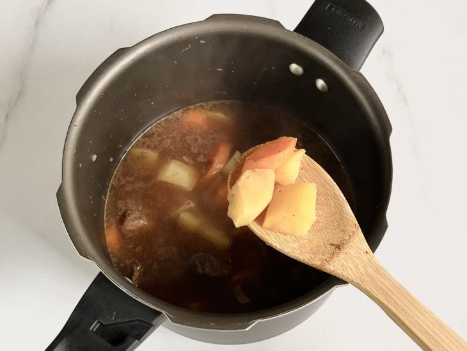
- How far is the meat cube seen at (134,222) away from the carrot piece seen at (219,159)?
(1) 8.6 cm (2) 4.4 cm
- 1
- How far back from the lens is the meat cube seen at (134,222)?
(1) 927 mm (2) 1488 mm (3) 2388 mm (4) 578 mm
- 4
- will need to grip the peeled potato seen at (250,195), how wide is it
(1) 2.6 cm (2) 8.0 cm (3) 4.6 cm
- 1
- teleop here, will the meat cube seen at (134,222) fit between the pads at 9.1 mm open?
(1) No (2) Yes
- 1
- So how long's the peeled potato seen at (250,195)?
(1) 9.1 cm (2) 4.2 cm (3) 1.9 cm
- 2
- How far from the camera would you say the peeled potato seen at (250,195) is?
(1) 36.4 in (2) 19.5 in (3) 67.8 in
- 2
